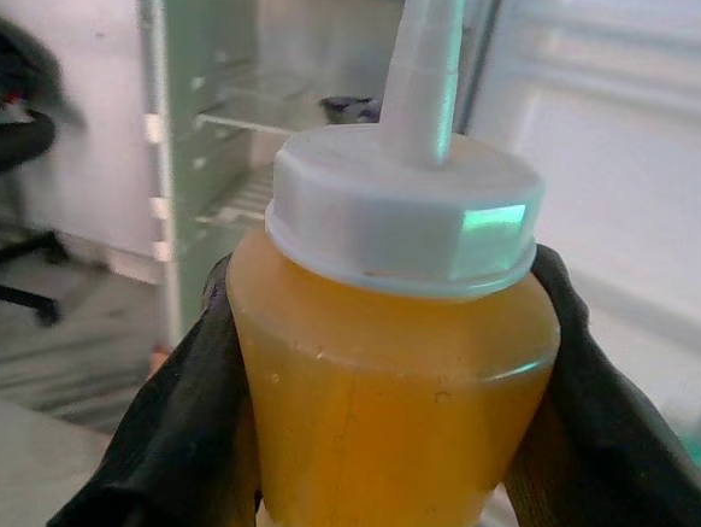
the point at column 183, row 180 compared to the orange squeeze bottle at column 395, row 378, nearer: the orange squeeze bottle at column 395, row 378
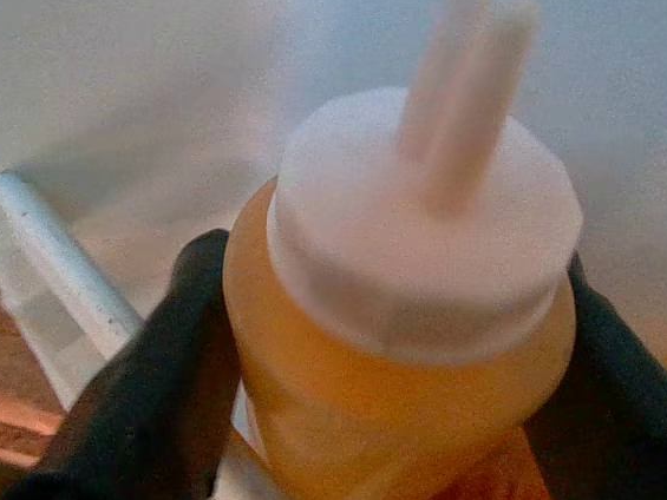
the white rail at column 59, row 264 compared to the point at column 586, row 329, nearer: the point at column 586, row 329
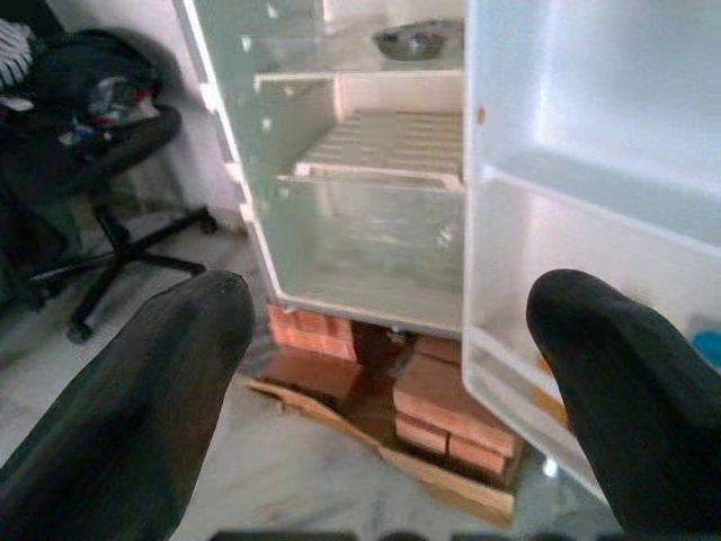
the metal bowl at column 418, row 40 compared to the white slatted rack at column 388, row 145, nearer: the metal bowl
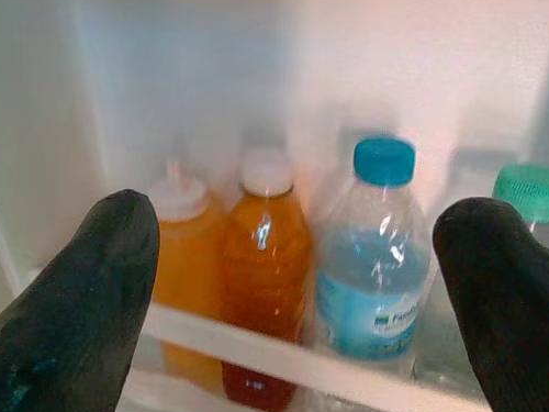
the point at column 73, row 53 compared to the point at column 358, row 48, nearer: the point at column 358, row 48
